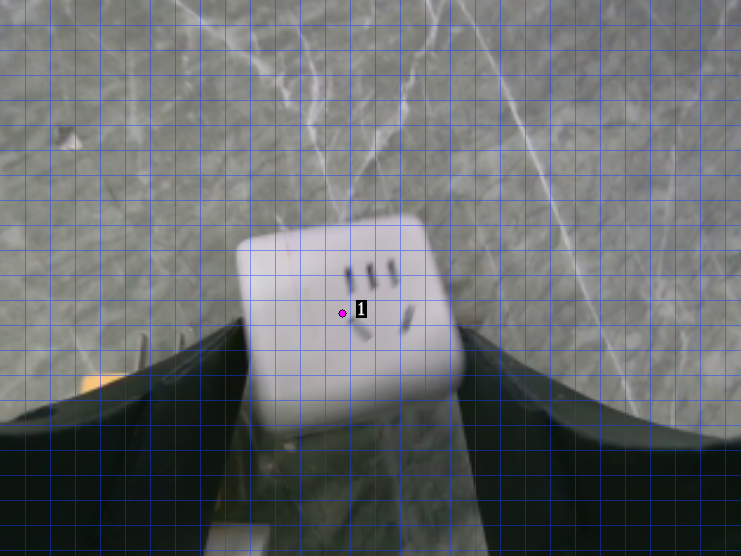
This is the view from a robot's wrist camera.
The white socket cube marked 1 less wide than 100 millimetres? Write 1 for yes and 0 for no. 1
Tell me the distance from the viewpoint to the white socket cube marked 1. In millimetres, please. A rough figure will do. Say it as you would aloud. one hundred twenty-four millimetres
